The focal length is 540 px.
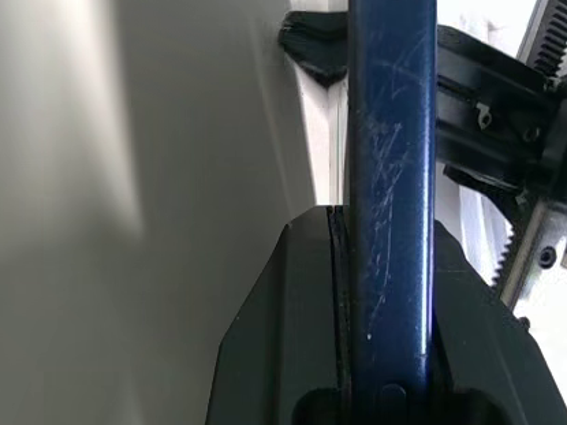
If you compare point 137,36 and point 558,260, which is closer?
point 137,36

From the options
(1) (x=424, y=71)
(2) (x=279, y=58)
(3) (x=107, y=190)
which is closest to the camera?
(1) (x=424, y=71)

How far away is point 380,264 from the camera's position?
59 millimetres

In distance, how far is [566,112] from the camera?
0.135m

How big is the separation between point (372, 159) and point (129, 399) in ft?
0.171

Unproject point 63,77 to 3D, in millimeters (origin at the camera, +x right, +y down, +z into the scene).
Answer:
(-32, -20, 80)

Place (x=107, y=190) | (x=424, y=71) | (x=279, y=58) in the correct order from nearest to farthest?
1. (x=424, y=71)
2. (x=107, y=190)
3. (x=279, y=58)

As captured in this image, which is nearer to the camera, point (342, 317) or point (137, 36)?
point (342, 317)

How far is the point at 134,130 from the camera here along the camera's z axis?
8.9cm

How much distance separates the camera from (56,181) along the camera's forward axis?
3.06 inches

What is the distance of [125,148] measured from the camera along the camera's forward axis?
0.286 feet

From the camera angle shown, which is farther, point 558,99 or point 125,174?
point 558,99

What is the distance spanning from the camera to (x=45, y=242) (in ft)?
0.249

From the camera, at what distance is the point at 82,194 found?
80 millimetres

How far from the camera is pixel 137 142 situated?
0.089 meters

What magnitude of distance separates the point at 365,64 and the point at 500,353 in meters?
0.038

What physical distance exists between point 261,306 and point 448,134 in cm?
8.7

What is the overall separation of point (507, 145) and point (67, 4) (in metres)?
0.111

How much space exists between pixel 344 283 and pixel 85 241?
0.040 m

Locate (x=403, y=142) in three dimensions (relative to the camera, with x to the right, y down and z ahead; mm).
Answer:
(13, -8, 59)

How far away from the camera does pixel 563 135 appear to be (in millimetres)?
133

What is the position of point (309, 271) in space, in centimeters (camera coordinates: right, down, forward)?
(0.3, 0.8, 7.2)
